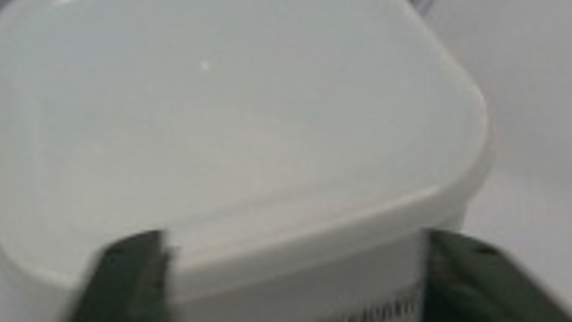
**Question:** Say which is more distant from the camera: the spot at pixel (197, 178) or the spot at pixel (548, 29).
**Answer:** The spot at pixel (548, 29)

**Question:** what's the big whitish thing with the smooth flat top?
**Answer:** it's a plastic container with a lid on it.

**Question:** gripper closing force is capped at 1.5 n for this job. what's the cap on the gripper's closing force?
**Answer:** the closing force is capped at 1.5 n.

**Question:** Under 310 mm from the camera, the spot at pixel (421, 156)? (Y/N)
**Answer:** Y

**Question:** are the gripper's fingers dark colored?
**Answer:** yes, they're dark

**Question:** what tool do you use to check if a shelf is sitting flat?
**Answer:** a spirit level

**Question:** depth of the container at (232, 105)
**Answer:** 166 mm

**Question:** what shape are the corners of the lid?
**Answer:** rounded

